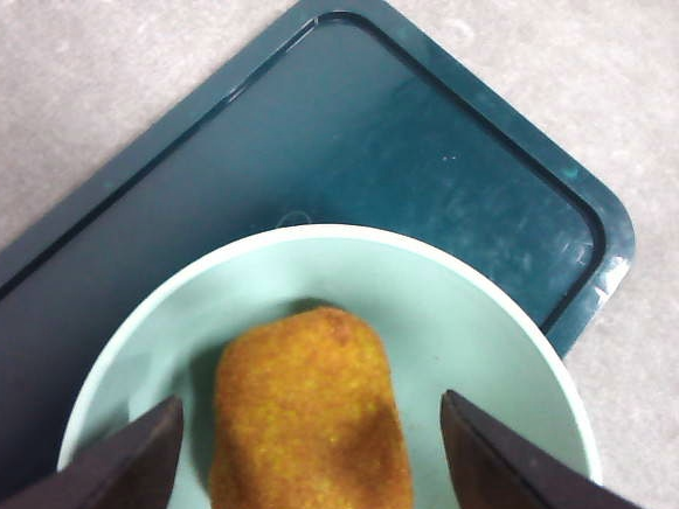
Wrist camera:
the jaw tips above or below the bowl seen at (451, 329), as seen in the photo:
below
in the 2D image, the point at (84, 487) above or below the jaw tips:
below
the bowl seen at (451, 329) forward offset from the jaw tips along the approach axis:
3.3 centimeters
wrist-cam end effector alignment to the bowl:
3.9 centimeters to the right, 0.4 centimeters up
